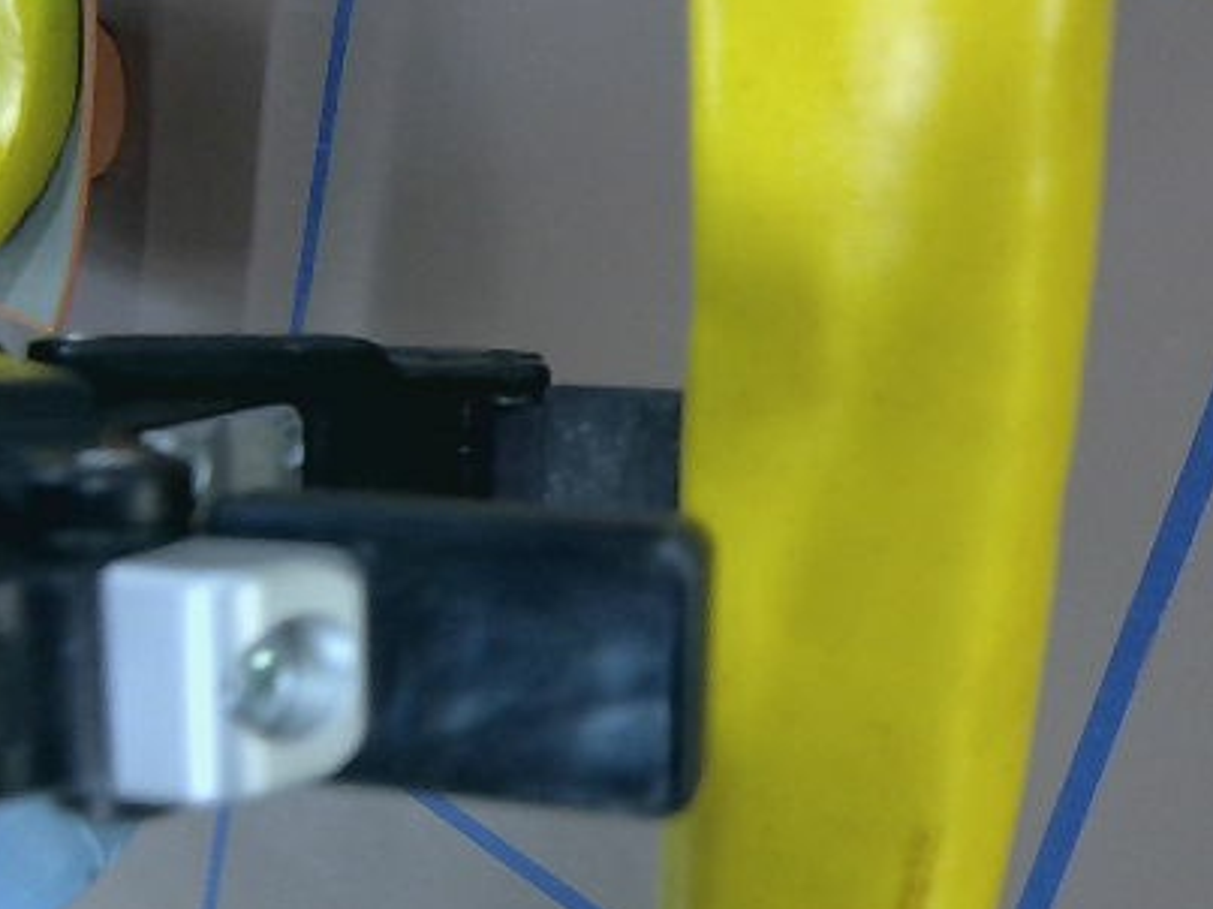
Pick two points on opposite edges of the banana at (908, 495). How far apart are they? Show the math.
True size ≈ 3.6 cm
Opposite edges: (683, 482), (1061, 504)
Apparent size = sqrt((1061 - 683)^2 + (504 - 482)^2) = 379 px
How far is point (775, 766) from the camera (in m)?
0.135
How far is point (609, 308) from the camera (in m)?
0.531
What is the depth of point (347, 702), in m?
0.099
